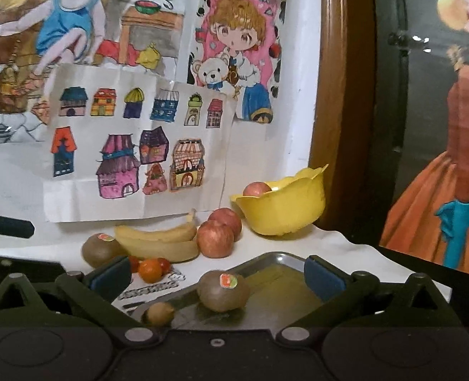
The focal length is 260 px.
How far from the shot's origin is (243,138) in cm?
61.4

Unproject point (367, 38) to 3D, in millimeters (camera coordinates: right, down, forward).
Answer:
(411, -457, 649)

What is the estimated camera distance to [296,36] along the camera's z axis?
64.5 centimetres

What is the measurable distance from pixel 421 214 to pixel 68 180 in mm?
928

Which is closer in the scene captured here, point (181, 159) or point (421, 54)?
point (181, 159)

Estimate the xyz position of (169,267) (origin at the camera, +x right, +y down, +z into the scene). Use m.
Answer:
(-0.096, 0.114, 0.381)

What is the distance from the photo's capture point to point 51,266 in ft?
0.503

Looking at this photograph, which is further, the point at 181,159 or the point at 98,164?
the point at 181,159

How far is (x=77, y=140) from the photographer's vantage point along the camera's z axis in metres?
0.382

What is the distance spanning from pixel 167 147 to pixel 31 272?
38.1cm

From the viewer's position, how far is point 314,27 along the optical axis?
62.2 cm

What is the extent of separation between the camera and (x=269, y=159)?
695mm

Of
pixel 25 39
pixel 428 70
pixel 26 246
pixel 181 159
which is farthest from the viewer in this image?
pixel 428 70

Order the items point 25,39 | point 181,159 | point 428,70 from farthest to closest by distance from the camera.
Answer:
point 428,70, point 181,159, point 25,39

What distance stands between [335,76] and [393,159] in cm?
33.2

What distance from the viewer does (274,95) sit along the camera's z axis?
0.647 meters

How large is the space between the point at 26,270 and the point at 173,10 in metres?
0.491

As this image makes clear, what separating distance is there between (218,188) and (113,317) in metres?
0.544

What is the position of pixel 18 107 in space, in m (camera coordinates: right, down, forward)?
(-0.330, -0.130, 0.301)

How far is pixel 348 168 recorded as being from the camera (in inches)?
27.51

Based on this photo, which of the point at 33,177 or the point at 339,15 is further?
the point at 339,15

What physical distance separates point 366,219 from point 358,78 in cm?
44.6

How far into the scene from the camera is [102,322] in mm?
57
